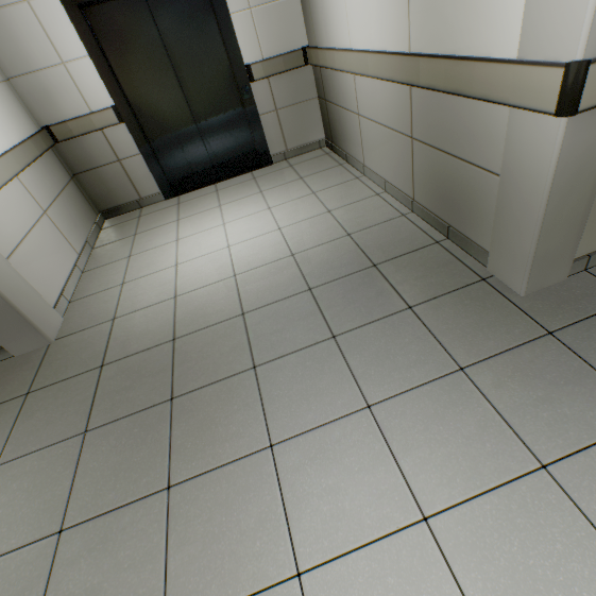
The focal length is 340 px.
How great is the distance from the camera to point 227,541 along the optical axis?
1380mm

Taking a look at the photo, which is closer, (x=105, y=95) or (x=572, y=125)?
(x=572, y=125)

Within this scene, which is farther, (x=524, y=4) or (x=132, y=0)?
(x=132, y=0)

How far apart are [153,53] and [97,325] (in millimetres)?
3021

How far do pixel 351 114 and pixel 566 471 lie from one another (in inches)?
131

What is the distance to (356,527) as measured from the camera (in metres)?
1.30

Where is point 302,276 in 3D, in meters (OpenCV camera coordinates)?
(0.04, -0.16, 2.55)

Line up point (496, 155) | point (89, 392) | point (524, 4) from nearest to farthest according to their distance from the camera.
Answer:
point (524, 4) → point (496, 155) → point (89, 392)

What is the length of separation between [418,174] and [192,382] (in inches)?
86.0

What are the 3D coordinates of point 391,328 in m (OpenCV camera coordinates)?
(0.55, 0.18, 1.97)

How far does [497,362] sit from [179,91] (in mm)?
4259

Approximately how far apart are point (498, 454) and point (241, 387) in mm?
1264

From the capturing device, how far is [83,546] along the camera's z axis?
4.94 feet

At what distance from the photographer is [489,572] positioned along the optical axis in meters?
1.12

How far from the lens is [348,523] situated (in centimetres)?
132

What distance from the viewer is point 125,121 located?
387cm

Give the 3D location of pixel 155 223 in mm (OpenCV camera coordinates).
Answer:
(-1649, -865, 3984)

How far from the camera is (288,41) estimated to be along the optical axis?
382 cm

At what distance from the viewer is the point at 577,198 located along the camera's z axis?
1.57m

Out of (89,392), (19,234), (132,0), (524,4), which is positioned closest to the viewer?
(524,4)

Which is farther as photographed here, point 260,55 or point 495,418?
point 260,55

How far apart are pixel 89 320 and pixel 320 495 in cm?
234

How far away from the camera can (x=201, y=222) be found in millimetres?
3706
